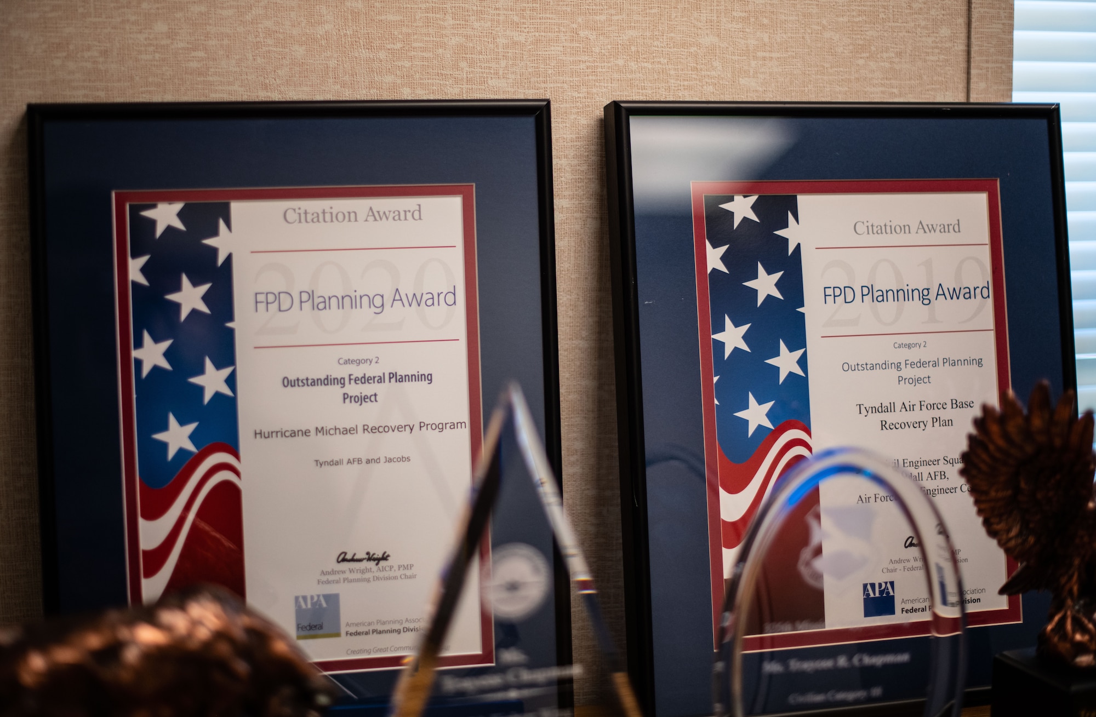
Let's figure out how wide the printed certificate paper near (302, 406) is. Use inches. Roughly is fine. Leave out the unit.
8
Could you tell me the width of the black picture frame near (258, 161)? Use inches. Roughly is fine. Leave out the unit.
13
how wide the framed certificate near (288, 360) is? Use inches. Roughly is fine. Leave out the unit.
12
